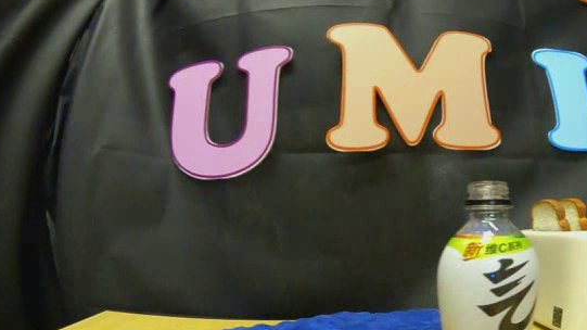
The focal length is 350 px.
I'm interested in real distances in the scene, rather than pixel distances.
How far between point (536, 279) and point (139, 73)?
0.918 meters

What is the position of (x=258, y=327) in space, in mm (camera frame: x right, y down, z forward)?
(-56, 224, 394)

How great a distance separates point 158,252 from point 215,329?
0.266m

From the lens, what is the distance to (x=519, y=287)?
15.0 cm

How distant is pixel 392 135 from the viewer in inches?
26.59

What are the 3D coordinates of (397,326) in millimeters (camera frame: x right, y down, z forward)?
(124, 233, 383)

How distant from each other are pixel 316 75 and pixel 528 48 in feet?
1.735

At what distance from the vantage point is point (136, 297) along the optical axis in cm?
68.4

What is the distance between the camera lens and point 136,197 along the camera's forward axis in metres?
0.737

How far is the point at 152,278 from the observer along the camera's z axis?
69.8 centimetres

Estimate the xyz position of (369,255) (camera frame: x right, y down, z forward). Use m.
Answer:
(0.146, 0.203, 0.649)

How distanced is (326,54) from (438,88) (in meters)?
0.257

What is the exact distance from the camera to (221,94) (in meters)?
0.765

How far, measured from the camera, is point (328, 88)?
712 mm

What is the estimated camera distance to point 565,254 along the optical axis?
1.077 feet

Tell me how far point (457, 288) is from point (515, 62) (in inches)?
29.89

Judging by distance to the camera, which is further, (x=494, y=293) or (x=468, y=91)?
(x=468, y=91)

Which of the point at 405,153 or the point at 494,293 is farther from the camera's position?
the point at 405,153

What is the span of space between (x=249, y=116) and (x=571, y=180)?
2.409 feet

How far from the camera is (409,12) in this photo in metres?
0.738
